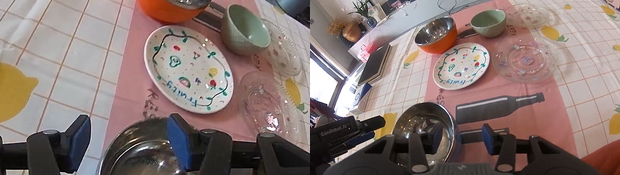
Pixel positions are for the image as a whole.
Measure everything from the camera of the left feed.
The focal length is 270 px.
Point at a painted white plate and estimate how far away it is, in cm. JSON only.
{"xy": [188, 69], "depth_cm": 36.9}
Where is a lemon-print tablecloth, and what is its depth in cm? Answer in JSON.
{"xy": [2, 38], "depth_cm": 29.6}
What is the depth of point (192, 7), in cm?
35.8
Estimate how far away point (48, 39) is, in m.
0.322
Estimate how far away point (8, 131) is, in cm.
23.9
